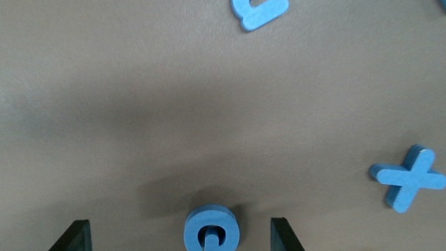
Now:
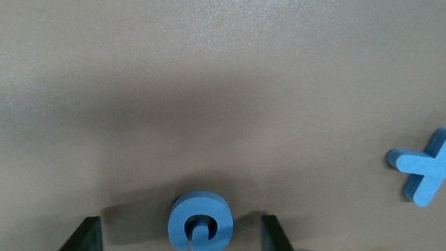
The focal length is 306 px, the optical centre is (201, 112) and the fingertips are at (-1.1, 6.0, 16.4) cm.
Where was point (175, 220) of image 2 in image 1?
[190, 230]
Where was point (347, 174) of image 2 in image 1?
[336, 186]
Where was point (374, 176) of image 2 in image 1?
[360, 187]
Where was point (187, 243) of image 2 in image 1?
[201, 249]
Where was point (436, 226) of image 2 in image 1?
[415, 228]
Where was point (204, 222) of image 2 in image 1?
[214, 231]
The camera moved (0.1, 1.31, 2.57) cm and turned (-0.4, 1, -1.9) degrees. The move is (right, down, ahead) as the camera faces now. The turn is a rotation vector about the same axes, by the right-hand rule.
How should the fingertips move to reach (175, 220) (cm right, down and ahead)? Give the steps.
Match in image 1: (190, 230)
Lens distortion: small
Without the rotation = (190, 230) rotated by (0.4, -1, 1.9) degrees = (181, 227)
Shift in y = 227 − 220 = 7 px, too small to triangulate
Estimated depth ≈ 14.0 cm
Right of the camera = (x − centre x) × depth ÷ focal length = (175 − 201) × 14.0 ÷ 306 = -1.2 cm
Down from the camera = (y − centre y) × depth ÷ focal length = (220 − 112) × 14.0 ÷ 306 = 4.9 cm
Offset = (right, down, depth) − fingertips = (-1.2, 4.9, 14.0) − (-1.1, 6.0, 16.4) = (-0.1, -1.1, -2.4) cm
Would closing now pinch that exact spot? maybe
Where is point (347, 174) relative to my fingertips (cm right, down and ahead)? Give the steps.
Match in image 1: (336, 186)
Lens distortion: small
Without the rotation = (336, 186) rotated by (0.4, -1, 1.9) degrees = (327, 188)
Shift in x = 327 − 347 = -20 px
Pixels from centre = 327 − 201 = 126 px
Depth = (focal length × move right − pixels from centre × move ahead) ÷ shift = (306 × 0.1 − 126 × 2.57) ÷ (-20) = (30.6 − 323.82) ÷ (-20) = -293.22 ÷ (-20) = 14.7 cm
Right of the camera = (x − centre x) × depth ÷ focal length = (347 − 201) × 14.7 ÷ 306 = 7.0 cm
Down from the camera = (y − centre y) × depth ÷ focal length = (174 − 112) × 14.7 ÷ 306 = 3.0 cm
Offset = (right, down, depth) − fingertips = (7.0, 3.0, 14.7) − (-1.1, 6.0, 16.4) = (8.1, -3.0, -1.7) cm
Would closing now pinch that exact spot? no
